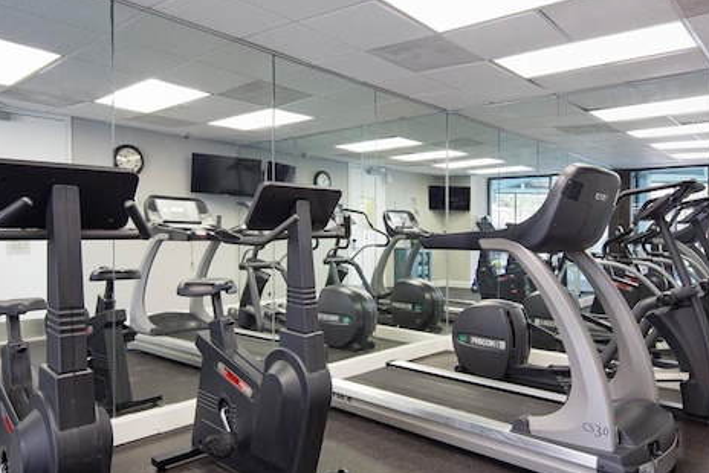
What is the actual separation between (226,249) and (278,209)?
7.77 feet

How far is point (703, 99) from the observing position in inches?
192

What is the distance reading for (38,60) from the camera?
3.72 meters

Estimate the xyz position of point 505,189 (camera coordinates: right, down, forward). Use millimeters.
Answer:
(1946, -596, 6764)

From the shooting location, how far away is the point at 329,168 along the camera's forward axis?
218 inches

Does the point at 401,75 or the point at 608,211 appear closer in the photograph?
the point at 608,211

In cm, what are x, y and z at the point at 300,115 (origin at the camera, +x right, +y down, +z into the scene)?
(-52, -117, 525)

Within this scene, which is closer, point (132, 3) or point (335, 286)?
point (132, 3)

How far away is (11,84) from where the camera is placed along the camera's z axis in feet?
11.7

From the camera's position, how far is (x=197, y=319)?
4694 millimetres

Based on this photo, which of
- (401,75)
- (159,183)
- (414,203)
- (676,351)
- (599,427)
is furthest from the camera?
(414,203)

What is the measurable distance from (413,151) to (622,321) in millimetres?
4213

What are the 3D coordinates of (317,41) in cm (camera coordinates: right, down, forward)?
(-28, -148, 414)

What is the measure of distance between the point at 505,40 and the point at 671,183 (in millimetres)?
1618

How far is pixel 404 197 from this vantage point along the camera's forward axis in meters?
6.56

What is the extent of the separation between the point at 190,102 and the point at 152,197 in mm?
1178

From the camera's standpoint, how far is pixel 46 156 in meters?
3.41

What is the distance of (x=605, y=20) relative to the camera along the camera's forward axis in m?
3.56

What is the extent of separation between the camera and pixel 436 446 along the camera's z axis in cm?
300

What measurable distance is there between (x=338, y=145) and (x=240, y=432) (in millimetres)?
3730

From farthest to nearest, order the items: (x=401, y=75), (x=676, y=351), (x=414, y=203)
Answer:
(x=414, y=203) → (x=401, y=75) → (x=676, y=351)

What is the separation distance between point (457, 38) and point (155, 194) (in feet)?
8.06

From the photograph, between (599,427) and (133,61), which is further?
(133,61)
